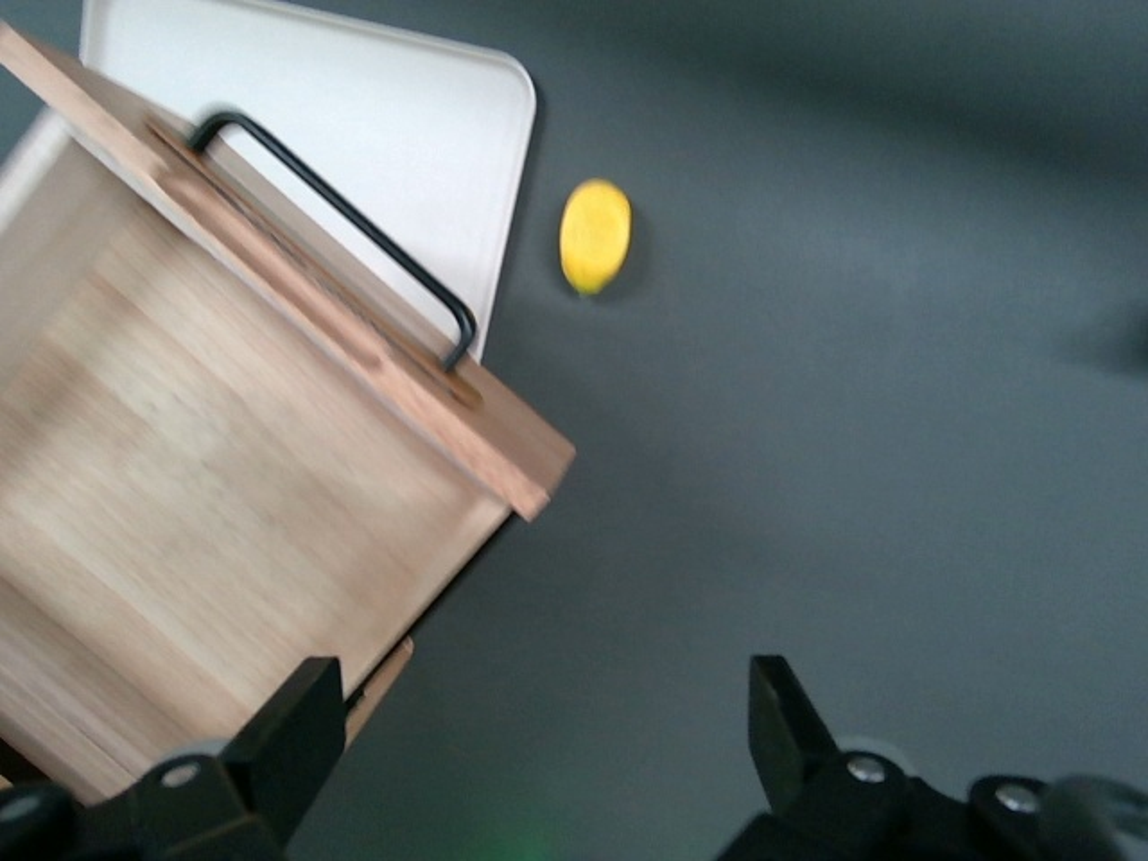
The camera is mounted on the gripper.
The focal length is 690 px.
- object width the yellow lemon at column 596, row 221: 2.1 in.
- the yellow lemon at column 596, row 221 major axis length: 3.4 in.
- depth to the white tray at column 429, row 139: 22.1 in.
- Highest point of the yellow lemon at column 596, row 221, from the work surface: 1.7 in.
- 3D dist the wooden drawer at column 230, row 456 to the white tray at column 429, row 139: 12.5 in.
